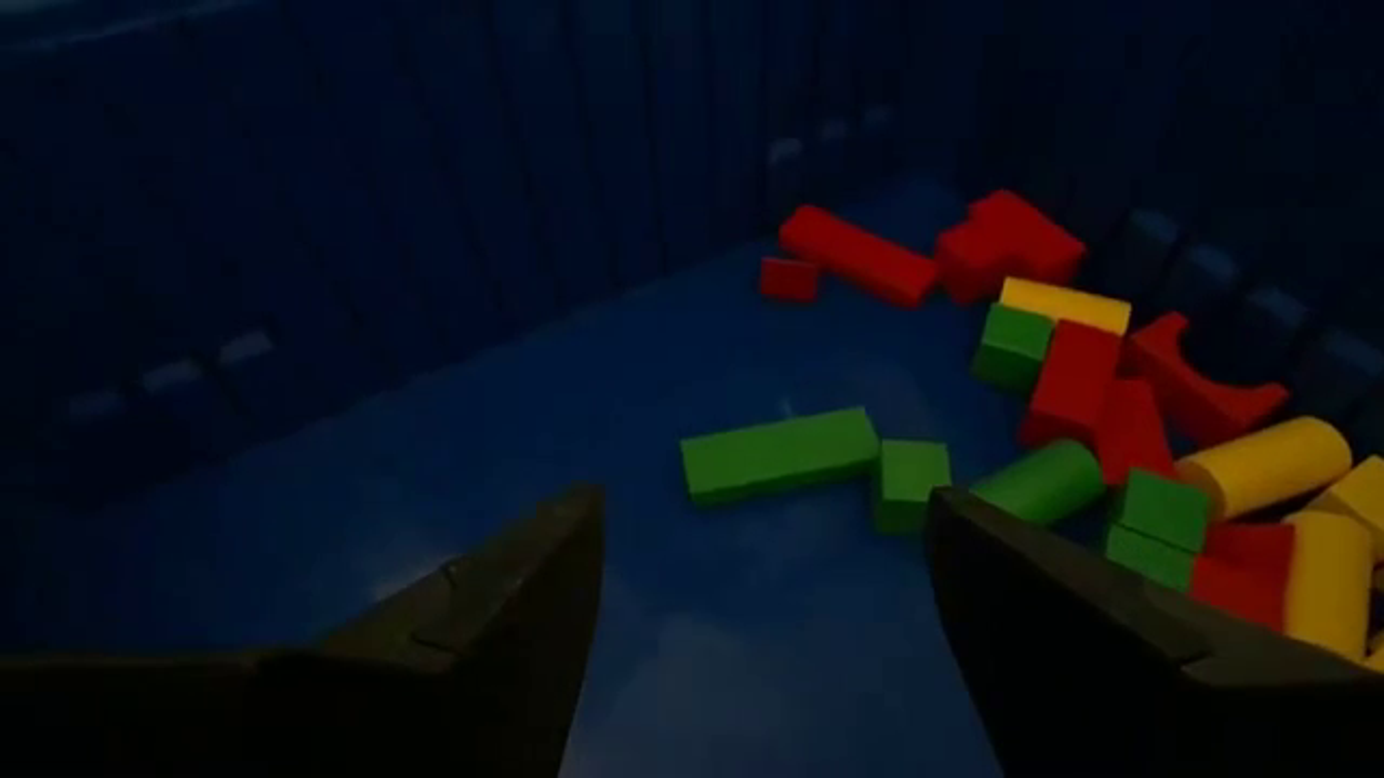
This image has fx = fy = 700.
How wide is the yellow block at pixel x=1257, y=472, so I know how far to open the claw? Probably around 29 millimeters.
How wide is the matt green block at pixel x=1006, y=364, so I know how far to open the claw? Probably around 30 millimeters.
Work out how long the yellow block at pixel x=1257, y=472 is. Roughly 64 millimeters at its longest.
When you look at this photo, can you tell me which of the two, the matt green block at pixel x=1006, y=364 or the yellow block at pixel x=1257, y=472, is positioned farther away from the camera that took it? The matt green block is deeper.
